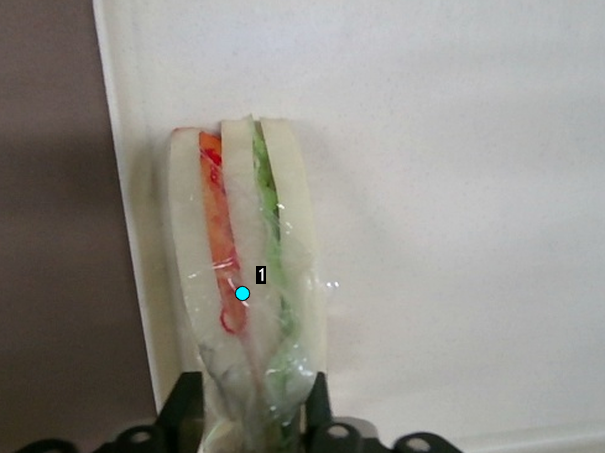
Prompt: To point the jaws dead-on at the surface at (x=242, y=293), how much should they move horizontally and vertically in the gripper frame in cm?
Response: Jog 0.9 centimetres to the left and 3.9 centimetres up.

